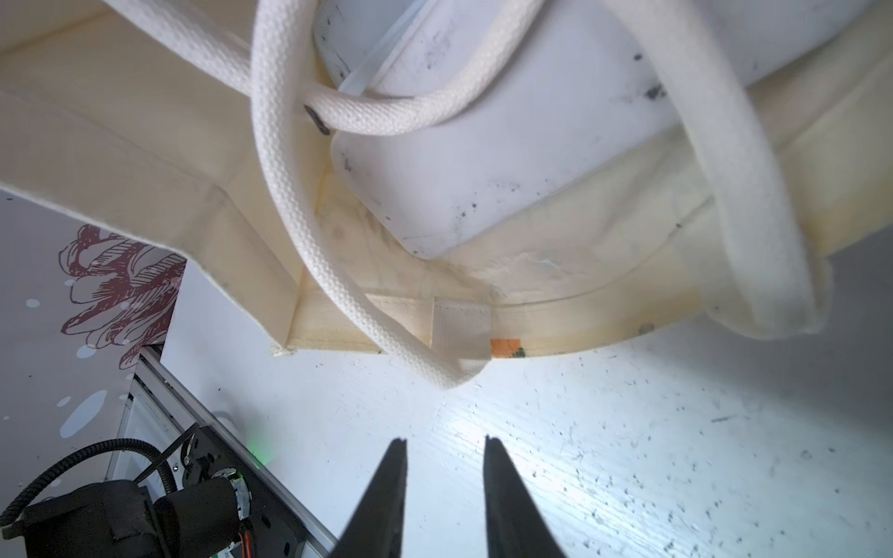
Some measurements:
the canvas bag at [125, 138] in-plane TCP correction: 11 centimeters to the left / 8 centimeters up.
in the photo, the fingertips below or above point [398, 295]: Below.
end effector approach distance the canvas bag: 5 centimeters.
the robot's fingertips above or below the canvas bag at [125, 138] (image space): Below.
